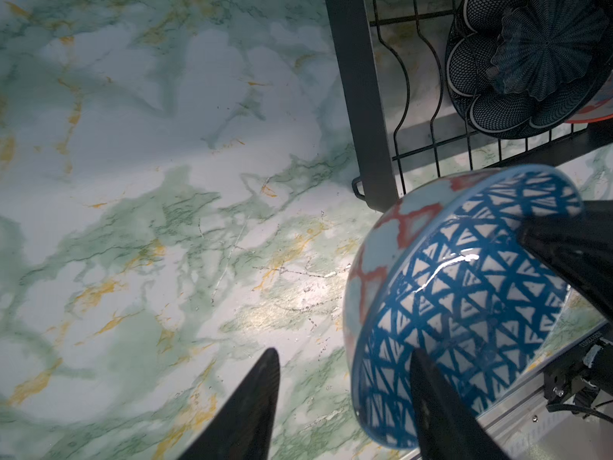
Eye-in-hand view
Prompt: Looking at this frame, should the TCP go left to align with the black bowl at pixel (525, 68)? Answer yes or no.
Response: no

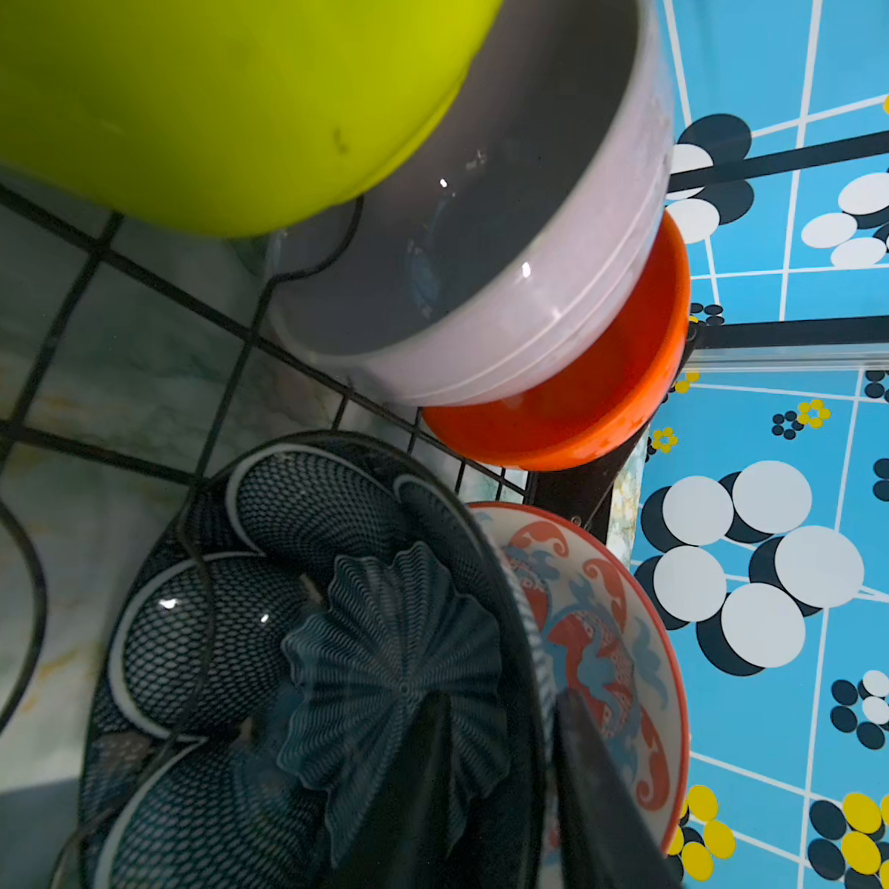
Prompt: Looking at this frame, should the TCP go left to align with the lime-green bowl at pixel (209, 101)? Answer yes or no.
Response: yes

